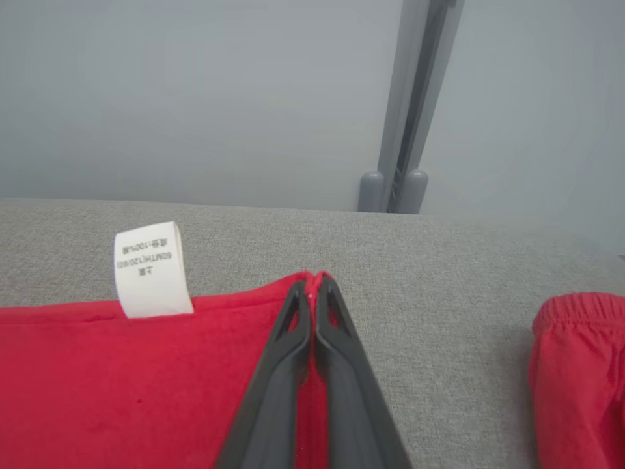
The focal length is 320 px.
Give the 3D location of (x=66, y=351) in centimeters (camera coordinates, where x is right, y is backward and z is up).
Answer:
(-14.4, -17.9, -6.8)

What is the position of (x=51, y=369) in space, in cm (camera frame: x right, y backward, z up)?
(-14.8, -17.2, -7.7)

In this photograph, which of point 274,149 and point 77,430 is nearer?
point 77,430

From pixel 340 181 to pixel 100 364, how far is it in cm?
44.3

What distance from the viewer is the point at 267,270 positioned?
0.24m

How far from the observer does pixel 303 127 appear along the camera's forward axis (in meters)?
0.50

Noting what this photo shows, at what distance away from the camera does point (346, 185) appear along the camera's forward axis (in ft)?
1.81

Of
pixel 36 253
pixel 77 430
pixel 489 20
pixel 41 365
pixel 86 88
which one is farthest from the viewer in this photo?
pixel 86 88

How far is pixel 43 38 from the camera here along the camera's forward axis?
1.473 feet

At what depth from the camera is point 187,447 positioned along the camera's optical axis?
141 mm

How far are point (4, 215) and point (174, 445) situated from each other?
32.2 centimetres

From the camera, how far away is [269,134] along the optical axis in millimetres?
514

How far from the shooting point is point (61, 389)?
16.5cm

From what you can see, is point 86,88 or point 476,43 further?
point 86,88

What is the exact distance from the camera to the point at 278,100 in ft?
1.58

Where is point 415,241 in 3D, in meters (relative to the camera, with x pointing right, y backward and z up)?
(0.084, -0.263, -0.007)

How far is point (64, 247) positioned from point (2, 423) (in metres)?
0.15

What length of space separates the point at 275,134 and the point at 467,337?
1.367 feet

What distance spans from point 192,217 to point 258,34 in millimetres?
280

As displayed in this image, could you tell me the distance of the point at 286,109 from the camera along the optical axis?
1.596 feet

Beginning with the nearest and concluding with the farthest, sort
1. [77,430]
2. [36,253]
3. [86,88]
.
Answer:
1. [77,430]
2. [36,253]
3. [86,88]

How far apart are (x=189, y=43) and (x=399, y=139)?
12.58 inches

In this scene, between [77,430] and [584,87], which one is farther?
[584,87]
